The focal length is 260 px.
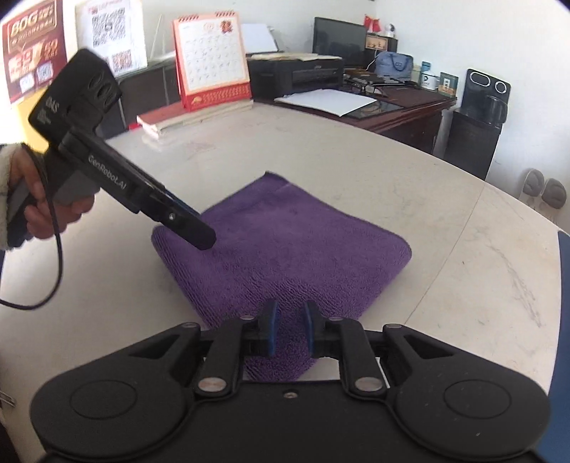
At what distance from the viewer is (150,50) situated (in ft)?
1.915

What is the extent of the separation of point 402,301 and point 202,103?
538mm

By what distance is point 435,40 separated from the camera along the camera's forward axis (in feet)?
3.464

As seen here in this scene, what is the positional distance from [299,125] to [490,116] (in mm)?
1226

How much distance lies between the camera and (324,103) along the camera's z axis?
653 millimetres

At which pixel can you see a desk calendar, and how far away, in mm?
(211,57), 447 mm

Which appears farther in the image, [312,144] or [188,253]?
[312,144]

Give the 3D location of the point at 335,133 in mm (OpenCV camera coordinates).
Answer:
(79, -197, 440)

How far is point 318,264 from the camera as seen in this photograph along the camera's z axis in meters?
0.186

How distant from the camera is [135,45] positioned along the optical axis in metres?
0.462

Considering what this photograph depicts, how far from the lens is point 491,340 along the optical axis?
0.501 feet

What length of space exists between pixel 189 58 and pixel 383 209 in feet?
1.613

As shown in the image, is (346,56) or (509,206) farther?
(346,56)

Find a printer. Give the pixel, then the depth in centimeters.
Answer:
(295, 76), 69.1 centimeters

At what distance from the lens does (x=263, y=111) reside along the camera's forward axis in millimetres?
546

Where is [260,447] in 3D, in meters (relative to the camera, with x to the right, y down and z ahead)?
(-0.006, 0.038, 0.039)

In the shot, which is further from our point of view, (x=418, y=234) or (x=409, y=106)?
(x=409, y=106)

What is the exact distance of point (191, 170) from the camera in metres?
0.342

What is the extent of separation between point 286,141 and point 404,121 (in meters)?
0.548
